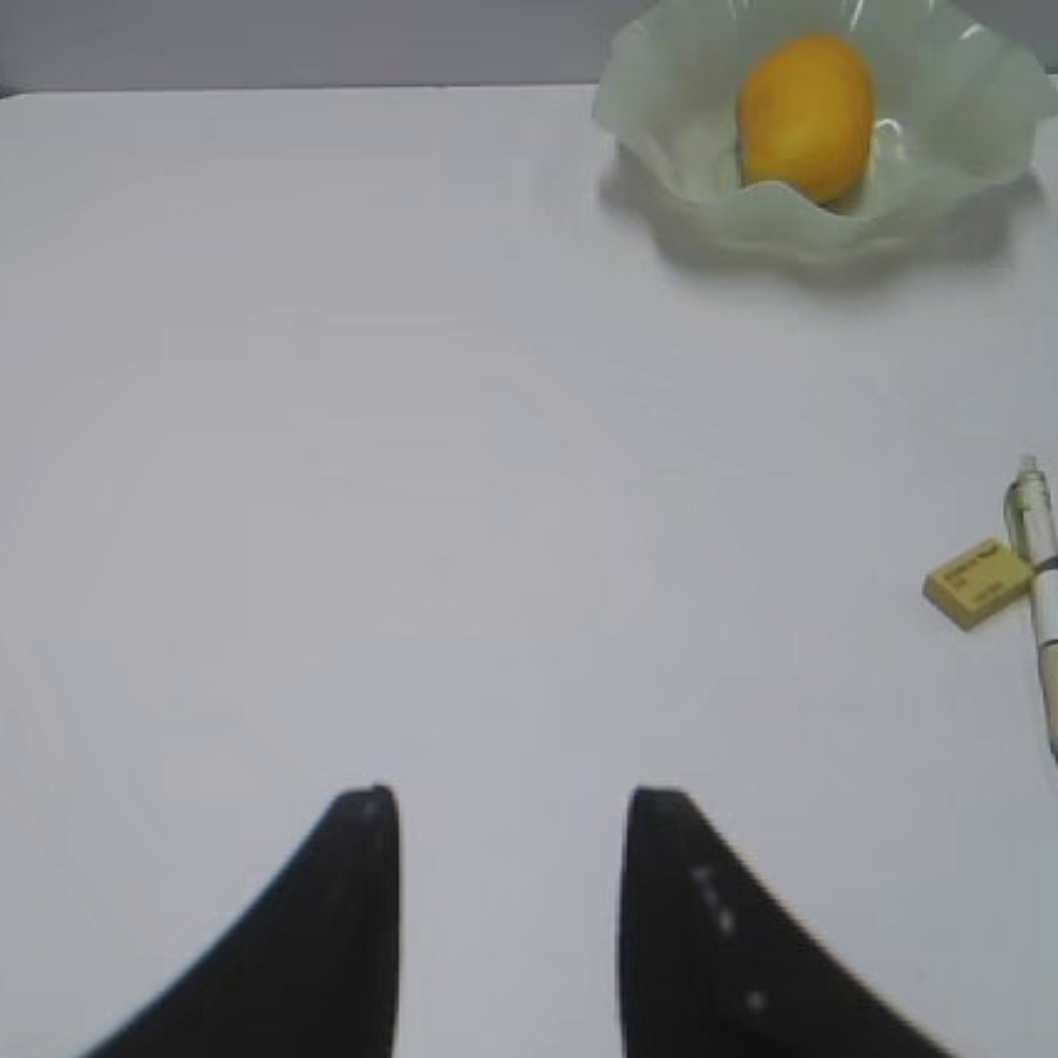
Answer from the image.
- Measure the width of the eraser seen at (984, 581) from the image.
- 2.3 centimeters
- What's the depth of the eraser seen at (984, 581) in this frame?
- 42.9 centimeters
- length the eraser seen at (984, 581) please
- 3.3 centimeters
